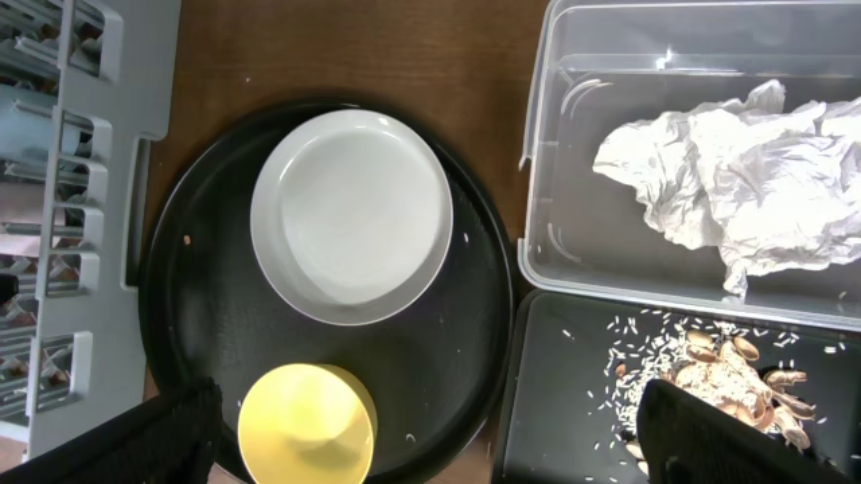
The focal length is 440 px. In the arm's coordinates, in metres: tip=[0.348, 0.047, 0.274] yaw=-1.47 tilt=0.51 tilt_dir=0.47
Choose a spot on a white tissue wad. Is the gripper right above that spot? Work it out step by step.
White tissue wad: pixel (740, 170)
Going straight down, the gripper lands at: (495, 297)
Gap right in the image ≈ 0.170 m
Gap up in the image ≈ 0.093 m
Image right, in the arm's axes = (cos(yaw), sin(yaw)) = (cos(-1.47), sin(-1.47)) = (0.101, -0.995)
Image up, in the arm's axes = (-sin(yaw), cos(yaw)) = (0.995, 0.101)
Move = gap right × image right + gap up × image up = 0.170 × (0.101, -0.995) + 0.093 × (0.995, 0.101) = (0.110, -0.160) m
New position = tip + move = (0.348, 0.047) + (0.110, -0.160) = (0.458, -0.113) m
Distance to move = √(0.110² + (-0.160)²) = 0.194 m
Lined up (within 0.02 m)? 0.194 ≥ 0.02, so no
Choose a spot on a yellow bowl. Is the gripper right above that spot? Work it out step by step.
Yellow bowl: pixel (310, 412)
Going straight down, the gripper lands at: (495, 297)
Gap right in the image ≈ -0.166 m
Gap up in the image ≈ -0.107 m
Image right, in the arm's axes = (cos(yaw), sin(yaw)) = (cos(-1.47), sin(-1.47)) = (0.101, -0.995)
Image up, in the arm's axes = (-sin(yaw), cos(yaw)) = (0.995, 0.101)
Move = gap right × image right + gap up × image up = -0.166 × (0.101, -0.995) + (-0.107) × (0.995, 0.101) = (-0.123, 0.154) m
New position = tip + move = (0.348, 0.047) + (-0.123, 0.154) = (0.225, 0.201) m
Distance to move = √((-0.123)² + 0.154²) = 0.197 m
Lined up (within 0.02 m)? 0.197 ≥ 0.02, so no
